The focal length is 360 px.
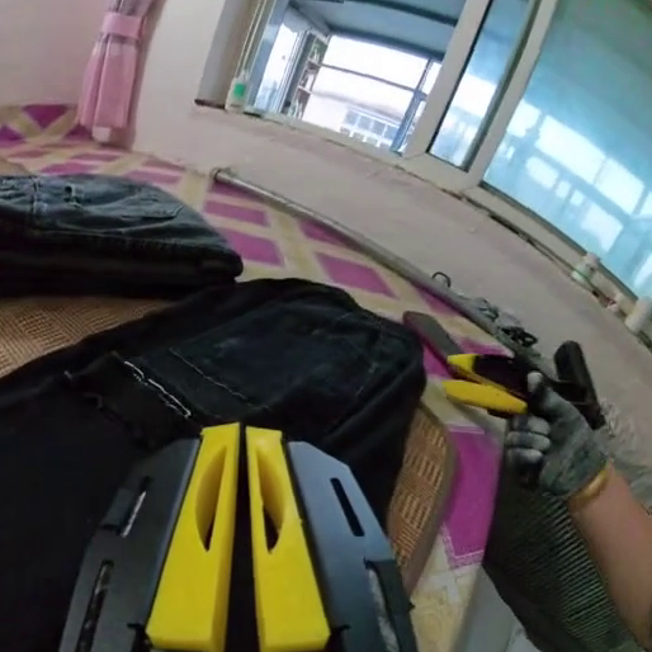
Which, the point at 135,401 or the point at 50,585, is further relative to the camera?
the point at 135,401

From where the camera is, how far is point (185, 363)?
27.4cm

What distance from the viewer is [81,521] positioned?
0.446 ft

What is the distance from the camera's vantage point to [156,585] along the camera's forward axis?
52 millimetres

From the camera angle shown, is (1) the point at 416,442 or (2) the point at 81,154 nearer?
(1) the point at 416,442

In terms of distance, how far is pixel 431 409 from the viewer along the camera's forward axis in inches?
16.12

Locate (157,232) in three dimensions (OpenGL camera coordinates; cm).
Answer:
(-17.2, 10.7, -35.7)

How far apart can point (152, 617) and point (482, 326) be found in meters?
0.870

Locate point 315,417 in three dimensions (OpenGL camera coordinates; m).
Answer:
(-0.008, -0.072, -0.277)

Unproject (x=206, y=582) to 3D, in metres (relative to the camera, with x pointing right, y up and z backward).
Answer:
(-0.023, -0.050, -0.056)

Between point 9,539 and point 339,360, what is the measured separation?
306mm

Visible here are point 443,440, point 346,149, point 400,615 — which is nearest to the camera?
point 400,615

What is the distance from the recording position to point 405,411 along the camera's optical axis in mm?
350

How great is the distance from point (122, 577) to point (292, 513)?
0.141 ft

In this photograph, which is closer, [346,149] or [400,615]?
[400,615]

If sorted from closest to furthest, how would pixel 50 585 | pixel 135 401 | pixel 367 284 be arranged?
pixel 50 585 < pixel 135 401 < pixel 367 284

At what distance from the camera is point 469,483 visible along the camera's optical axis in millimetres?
332

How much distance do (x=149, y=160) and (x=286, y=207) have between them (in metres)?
0.615

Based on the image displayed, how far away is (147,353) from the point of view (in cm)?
26.6

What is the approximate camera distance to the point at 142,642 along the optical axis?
0.136 ft

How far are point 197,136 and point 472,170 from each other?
87.8 centimetres

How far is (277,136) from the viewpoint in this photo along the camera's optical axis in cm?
102.8

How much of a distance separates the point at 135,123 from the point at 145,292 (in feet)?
4.415
